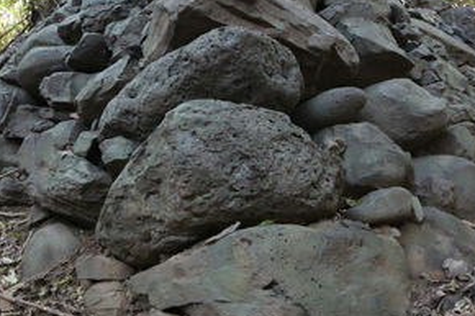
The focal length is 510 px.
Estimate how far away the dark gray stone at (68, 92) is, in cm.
317.2
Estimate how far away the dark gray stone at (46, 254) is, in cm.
239.6
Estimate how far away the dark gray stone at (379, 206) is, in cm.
232.4
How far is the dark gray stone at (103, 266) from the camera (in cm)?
222.7
